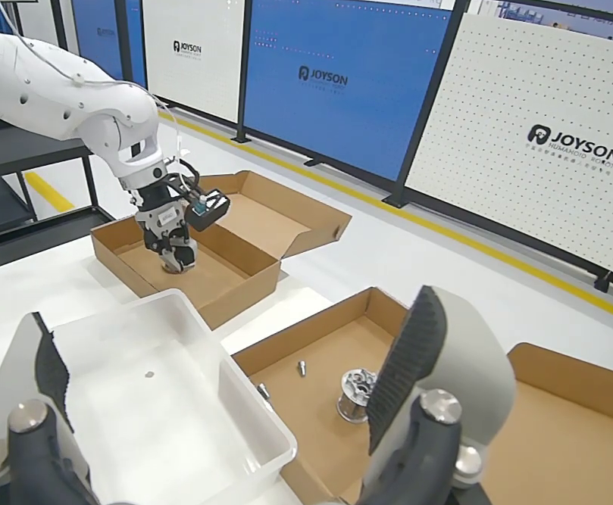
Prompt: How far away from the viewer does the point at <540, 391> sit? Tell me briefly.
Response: Maybe 1.6ft.

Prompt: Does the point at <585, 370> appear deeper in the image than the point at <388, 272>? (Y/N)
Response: N.

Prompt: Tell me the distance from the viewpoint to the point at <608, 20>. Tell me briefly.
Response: The depth is 5.5ft.

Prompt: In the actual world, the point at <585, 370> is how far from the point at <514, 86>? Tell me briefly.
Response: ~5.5ft

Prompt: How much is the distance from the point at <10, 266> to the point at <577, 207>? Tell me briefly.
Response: It comes to 7.0ft.

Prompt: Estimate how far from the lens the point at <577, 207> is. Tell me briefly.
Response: Roughly 5.9ft.

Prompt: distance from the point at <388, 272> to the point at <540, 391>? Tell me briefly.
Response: Looks like 4.0ft.

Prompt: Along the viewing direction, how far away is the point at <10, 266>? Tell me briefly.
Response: Close to 1.9ft.

